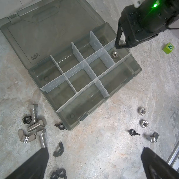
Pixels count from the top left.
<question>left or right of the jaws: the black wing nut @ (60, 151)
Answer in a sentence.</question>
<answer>Aligning the TCP with the black wing nut @ (60, 151) requires a shift to the left.</answer>
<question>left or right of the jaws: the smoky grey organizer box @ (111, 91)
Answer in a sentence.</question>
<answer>Aligning the TCP with the smoky grey organizer box @ (111, 91) requires a shift to the right.</answer>
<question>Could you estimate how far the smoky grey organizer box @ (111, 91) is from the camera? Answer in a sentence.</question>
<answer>Seen from the camera, the smoky grey organizer box @ (111, 91) lies at a depth of 35.2 centimetres.</answer>
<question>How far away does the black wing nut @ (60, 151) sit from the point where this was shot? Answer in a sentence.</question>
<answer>The distance from the camera to the black wing nut @ (60, 151) comes out to 29.5 centimetres.</answer>
